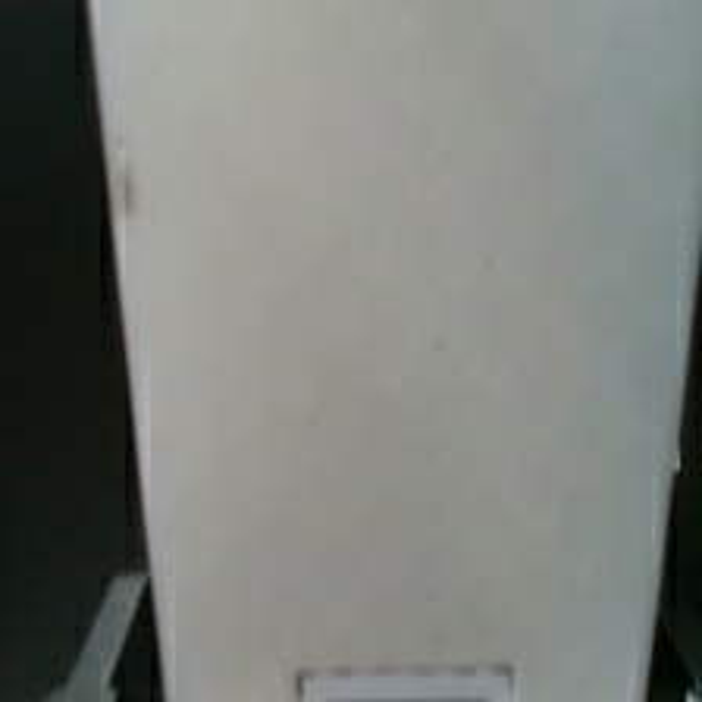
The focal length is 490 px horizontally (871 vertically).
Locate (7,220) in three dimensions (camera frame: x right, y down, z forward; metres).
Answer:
(-0.159, -0.032, 0.226)

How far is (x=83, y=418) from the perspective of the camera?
0.789ft

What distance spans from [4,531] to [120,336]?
0.310 feet

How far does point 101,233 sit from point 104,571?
10.1 cm

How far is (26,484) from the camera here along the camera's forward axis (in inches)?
9.83

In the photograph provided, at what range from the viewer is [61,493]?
0.817ft

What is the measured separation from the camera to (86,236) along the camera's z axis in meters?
0.22

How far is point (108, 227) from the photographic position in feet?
0.73

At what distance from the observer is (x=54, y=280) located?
0.23 m

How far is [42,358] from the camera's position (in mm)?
237

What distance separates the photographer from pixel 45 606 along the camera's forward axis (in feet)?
0.86

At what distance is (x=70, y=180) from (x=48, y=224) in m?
0.02

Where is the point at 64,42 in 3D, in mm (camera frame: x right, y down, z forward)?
(-122, -71, 208)

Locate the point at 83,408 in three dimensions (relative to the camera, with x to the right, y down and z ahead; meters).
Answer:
(-0.132, 0.017, 0.240)

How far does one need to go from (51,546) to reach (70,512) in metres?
0.02

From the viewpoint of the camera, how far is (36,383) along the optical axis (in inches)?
9.46

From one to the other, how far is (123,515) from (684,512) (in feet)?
0.91

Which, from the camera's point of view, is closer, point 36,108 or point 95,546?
point 36,108

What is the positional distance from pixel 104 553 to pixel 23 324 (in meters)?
0.07

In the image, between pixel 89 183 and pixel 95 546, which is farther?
pixel 95 546
